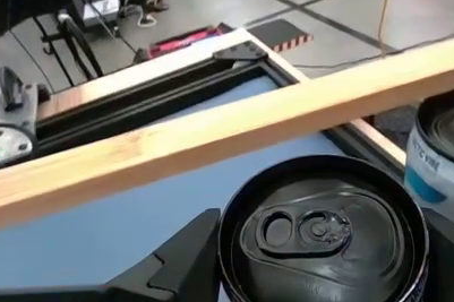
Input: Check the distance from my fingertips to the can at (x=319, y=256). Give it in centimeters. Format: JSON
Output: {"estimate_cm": 2.4}
